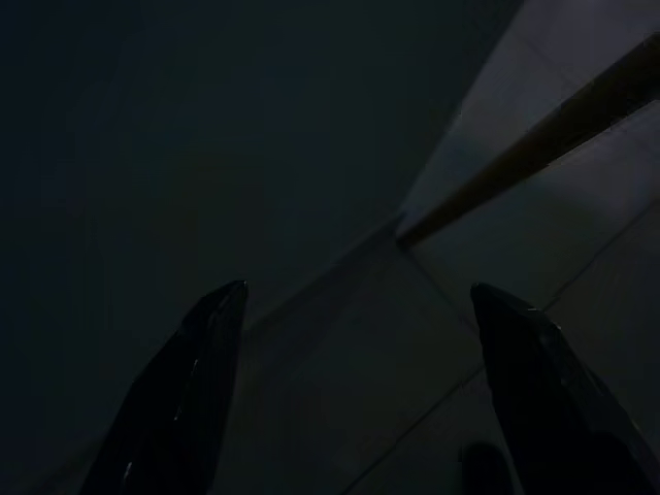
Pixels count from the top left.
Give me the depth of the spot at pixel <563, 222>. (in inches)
32.6
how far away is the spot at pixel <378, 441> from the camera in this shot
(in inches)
26.2
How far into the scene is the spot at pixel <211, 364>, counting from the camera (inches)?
3.1
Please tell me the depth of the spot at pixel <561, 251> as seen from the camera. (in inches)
32.0
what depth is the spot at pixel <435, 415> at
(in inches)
27.2
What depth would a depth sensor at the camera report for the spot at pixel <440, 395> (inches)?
27.5
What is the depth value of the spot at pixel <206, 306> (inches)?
4.1
